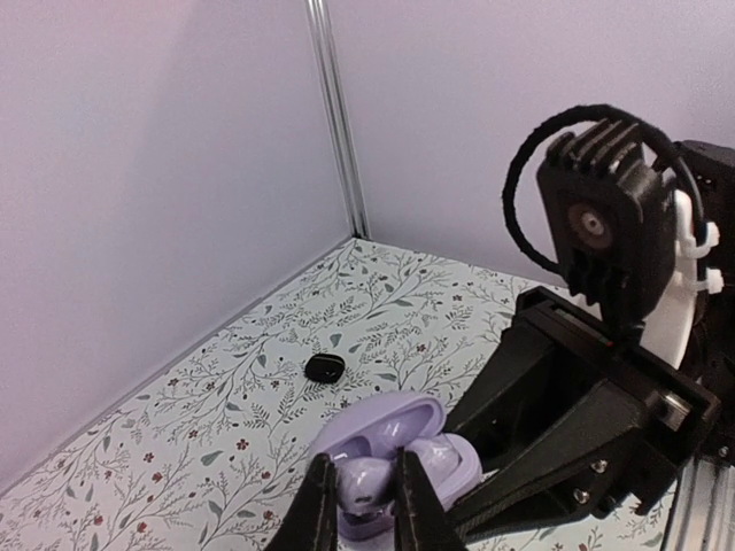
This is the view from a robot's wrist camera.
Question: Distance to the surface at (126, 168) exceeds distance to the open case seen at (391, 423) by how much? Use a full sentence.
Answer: Behind the open case seen at (391, 423), at a greater camera distance, sits the surface at (126, 168), by 392 millimeters.

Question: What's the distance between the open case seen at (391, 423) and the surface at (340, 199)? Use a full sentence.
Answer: distance from the open case seen at (391, 423) to the surface at (340, 199) is roughly 793 millimeters

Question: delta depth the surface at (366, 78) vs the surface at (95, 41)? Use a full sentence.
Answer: The additional distance from the camera to the surface at (366, 78), beyond the surface at (95, 41), is 314 millimeters.

